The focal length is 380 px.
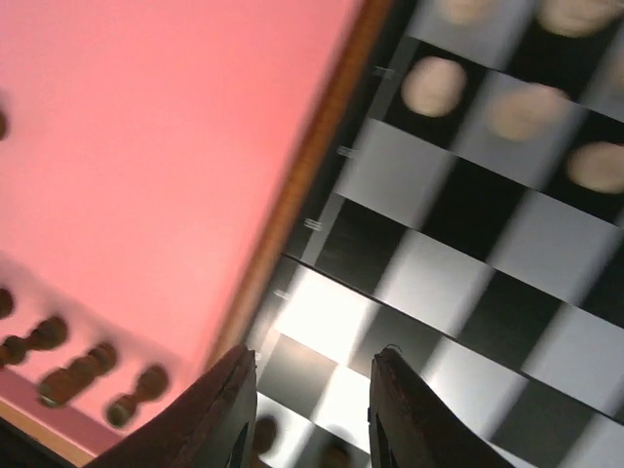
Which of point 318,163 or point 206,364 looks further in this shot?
point 206,364

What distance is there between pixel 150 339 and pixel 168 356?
1.2 cm

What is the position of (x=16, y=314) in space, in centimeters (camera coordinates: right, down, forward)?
(-16.5, 4.5, 21.1)

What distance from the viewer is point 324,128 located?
0.511 feet

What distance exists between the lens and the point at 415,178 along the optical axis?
14.5cm

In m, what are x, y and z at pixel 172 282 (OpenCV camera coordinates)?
(-0.069, 0.024, 0.187)

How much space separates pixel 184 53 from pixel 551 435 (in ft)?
0.72

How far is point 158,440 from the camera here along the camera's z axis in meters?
0.05

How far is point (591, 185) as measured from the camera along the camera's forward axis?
0.432ft

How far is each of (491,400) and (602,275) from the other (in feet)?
0.21

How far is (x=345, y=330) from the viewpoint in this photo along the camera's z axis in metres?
0.16

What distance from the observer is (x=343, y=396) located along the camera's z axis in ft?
0.54

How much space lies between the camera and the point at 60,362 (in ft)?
0.69

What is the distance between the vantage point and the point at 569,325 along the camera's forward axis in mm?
141

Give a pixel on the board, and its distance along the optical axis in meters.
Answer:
(439, 283), 0.148 meters

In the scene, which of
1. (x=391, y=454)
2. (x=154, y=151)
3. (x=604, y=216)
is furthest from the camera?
(x=154, y=151)

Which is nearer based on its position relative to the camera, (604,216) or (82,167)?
(604,216)

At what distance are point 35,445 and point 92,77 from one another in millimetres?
214
